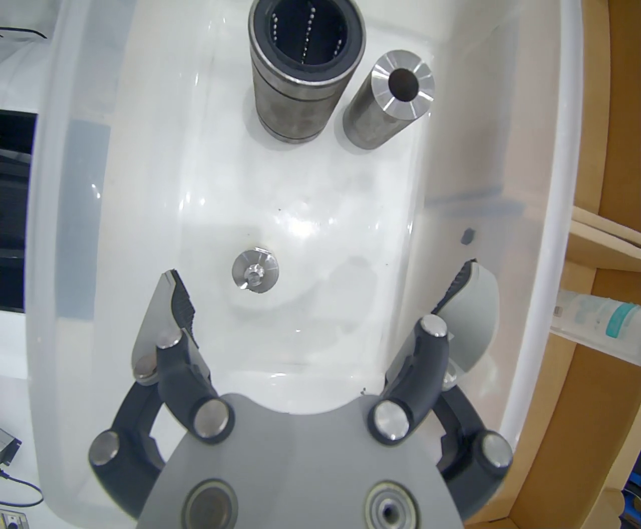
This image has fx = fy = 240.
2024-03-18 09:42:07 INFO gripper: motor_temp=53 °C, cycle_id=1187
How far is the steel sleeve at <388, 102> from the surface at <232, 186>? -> 111 mm
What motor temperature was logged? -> The logged motor temperature was 53 °C.
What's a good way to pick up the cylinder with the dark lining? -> Grip its outer sides, keeping clear of the lining.
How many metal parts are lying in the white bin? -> There are three metal parts in the bin.
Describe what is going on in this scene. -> A two-fingered gripper reaches into a white plastic bin from above, with its fingers spread open. Inside the bin are a large cylinder with a dark lining, a smaller metal cylinder with a hole in its end, and a small round metal piece. Wooden shelving stands to the right of the bin.
